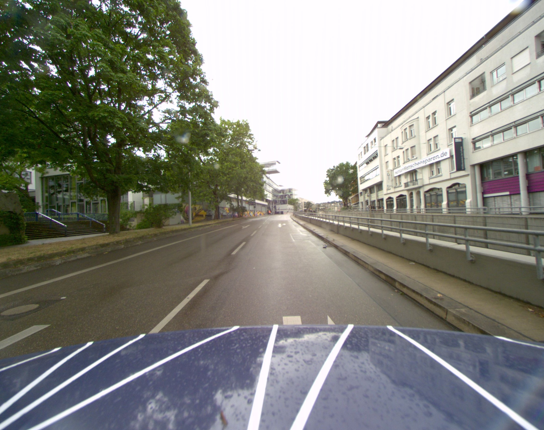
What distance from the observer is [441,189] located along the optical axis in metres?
30.6

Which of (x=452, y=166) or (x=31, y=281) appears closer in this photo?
(x=31, y=281)

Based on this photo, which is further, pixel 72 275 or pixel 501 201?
pixel 501 201

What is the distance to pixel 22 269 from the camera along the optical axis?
7142 mm

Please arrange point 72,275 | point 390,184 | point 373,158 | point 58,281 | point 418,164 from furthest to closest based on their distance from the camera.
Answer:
point 373,158 > point 390,184 > point 418,164 > point 72,275 > point 58,281

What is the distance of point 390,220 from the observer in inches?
864

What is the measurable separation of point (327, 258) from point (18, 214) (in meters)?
20.3

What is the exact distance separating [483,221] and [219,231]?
1787 cm

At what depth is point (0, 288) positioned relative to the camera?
5760mm

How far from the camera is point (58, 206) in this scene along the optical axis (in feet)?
117

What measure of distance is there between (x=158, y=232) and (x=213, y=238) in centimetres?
472

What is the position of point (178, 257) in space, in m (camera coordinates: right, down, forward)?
(-3.66, 1.66, 8.76)

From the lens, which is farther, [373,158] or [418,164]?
[373,158]

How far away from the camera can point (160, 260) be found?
8468 millimetres

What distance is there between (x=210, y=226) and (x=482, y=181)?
31.0m

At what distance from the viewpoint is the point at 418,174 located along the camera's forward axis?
3500 cm

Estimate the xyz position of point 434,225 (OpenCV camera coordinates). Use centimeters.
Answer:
(1169, 75, 1579)

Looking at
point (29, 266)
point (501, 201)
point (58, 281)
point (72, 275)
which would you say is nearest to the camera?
point (58, 281)

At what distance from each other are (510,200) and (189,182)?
3130 cm

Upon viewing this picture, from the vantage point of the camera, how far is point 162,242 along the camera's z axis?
13140mm

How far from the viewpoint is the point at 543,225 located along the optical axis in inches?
361

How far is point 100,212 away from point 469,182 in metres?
44.3

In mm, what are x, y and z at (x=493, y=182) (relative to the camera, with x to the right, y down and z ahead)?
(23863, -3520, 23465)
